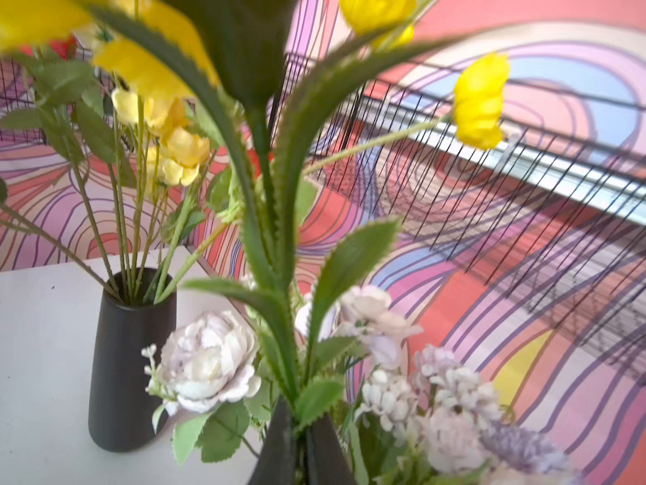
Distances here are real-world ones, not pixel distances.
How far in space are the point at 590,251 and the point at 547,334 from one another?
94mm

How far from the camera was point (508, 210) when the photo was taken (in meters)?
0.34

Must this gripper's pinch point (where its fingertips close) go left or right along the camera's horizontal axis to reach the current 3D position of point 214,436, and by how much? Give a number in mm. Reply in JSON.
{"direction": "left", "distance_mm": 56}

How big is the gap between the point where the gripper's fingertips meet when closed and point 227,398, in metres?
0.08

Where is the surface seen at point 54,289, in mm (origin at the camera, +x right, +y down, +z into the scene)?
(-511, 83, 468)

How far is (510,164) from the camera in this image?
0.968ft

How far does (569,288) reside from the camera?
31.6 cm

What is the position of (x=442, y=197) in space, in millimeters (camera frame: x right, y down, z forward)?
(158, -57, 381)

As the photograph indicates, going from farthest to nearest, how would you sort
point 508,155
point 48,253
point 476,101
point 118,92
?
point 48,253, point 508,155, point 118,92, point 476,101

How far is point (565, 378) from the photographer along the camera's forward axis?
0.33 m

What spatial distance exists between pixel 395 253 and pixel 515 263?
0.476 ft

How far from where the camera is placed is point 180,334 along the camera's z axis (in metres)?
0.16

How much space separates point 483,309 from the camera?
1.203 feet

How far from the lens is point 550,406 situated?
334 millimetres

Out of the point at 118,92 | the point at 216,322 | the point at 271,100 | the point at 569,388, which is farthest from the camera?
the point at 569,388

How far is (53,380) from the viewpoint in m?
0.35

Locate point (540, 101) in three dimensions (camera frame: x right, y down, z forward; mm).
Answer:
(230, -141, 313)

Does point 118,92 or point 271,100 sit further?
point 118,92

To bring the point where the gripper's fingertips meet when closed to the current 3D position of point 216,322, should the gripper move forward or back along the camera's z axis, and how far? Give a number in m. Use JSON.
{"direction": "forward", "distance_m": 0.072}

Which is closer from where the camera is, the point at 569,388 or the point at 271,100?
the point at 271,100

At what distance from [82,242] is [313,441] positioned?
77.3 cm

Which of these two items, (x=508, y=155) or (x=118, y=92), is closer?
(x=118, y=92)

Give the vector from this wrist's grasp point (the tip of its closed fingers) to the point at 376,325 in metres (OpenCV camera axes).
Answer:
(0.041, -0.001, 0.082)

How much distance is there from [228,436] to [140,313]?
0.17 meters

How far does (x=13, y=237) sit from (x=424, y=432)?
0.77 m

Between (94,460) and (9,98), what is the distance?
1.766 ft

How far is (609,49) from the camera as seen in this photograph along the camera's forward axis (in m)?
0.28
